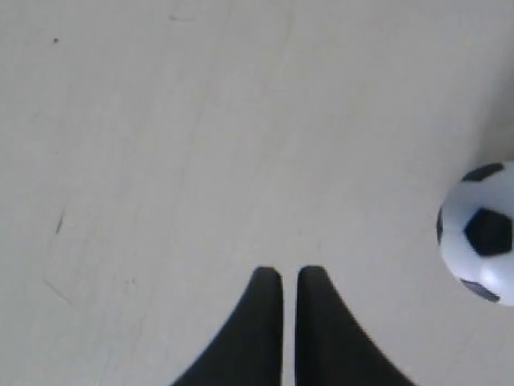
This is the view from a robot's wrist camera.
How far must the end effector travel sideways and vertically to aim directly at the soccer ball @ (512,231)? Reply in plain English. Needs 5.0 cm to the right and 1.4 cm up to point at the soccer ball @ (512,231).
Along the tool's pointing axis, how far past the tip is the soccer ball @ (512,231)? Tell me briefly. Looks like 0.7 cm.
